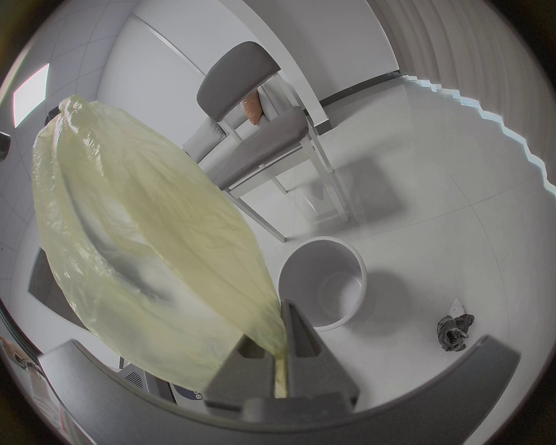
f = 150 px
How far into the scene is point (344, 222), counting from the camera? Somewhere near 0.625 m.
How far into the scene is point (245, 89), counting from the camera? Somewhere near 0.498 m.
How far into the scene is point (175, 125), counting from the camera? Somewhere near 1.783 m.
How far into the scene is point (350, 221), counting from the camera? Somewhere near 0.609 m.
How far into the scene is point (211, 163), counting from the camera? Somewhere near 1.479 m.
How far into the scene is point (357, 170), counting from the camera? Somewhere near 0.732 m.
